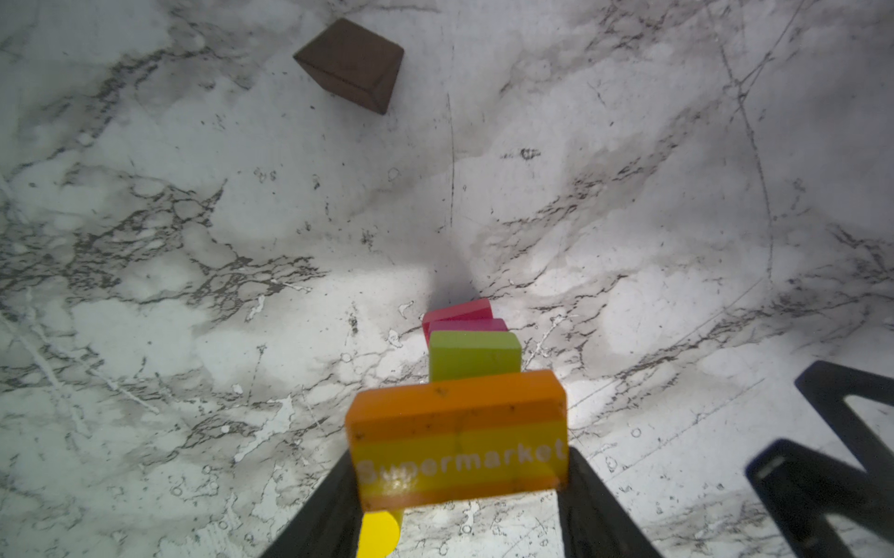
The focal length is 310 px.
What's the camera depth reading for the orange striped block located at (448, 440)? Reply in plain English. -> Looks like 8.1 centimeters.
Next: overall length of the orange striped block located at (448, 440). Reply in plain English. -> Somewhere around 5.6 centimeters.
